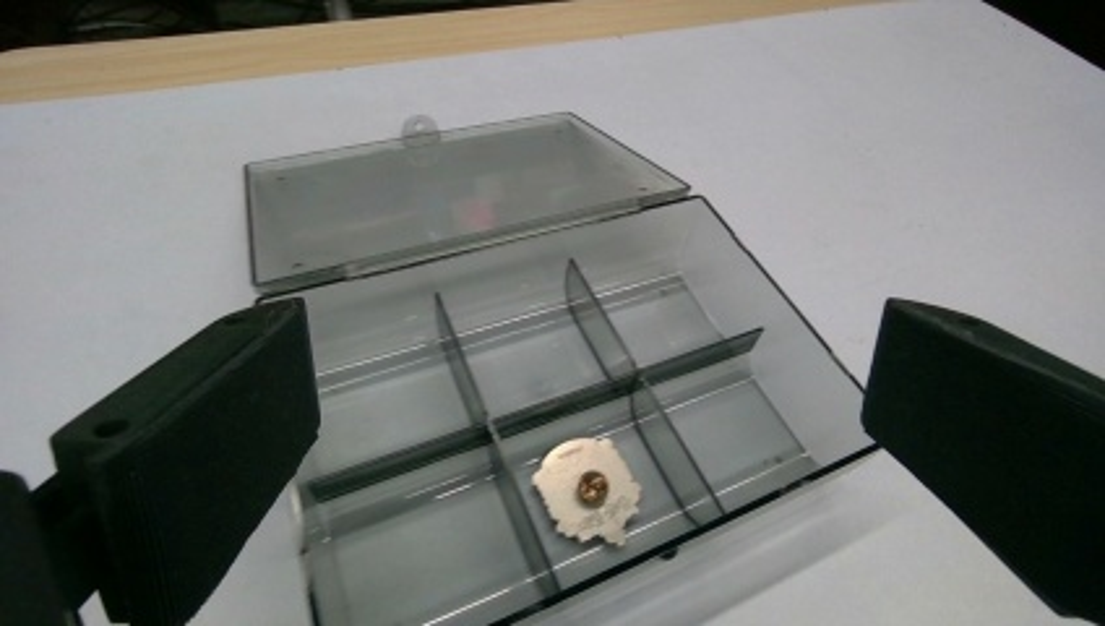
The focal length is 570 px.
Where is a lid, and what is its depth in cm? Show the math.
Position in the image: (363, 209)
Endpoints: (252, 229), (617, 141)
Size in the image = sqrt((617 - 252)^2 + (229 - 141)^2) = 375 px
Real size ≈ 18.2 cm
Depth = focal length * real size / size in the image = 570 * 18.2 / 375 = 27.7 cm
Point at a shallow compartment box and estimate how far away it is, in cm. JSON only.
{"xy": [545, 306], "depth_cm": 25.0}
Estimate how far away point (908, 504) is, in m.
0.216
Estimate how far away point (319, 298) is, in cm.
19.8
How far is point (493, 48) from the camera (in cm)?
38.6
